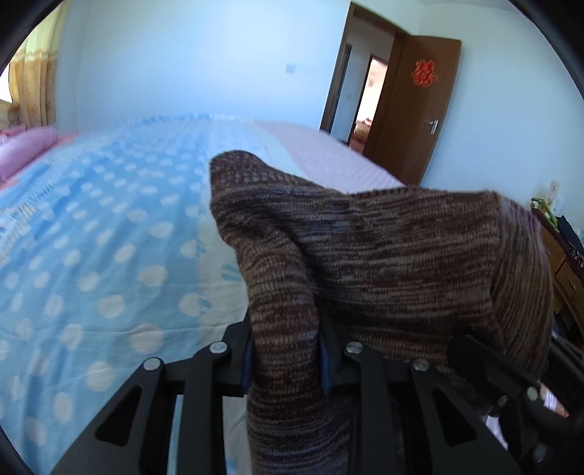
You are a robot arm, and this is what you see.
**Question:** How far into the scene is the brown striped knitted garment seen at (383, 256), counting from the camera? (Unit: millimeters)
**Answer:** 107 mm

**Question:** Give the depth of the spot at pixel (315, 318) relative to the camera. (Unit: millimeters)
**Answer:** 96 mm

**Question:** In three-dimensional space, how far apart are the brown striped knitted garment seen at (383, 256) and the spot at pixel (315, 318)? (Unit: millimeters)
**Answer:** 47 mm

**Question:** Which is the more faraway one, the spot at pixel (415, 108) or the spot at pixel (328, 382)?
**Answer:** the spot at pixel (415, 108)

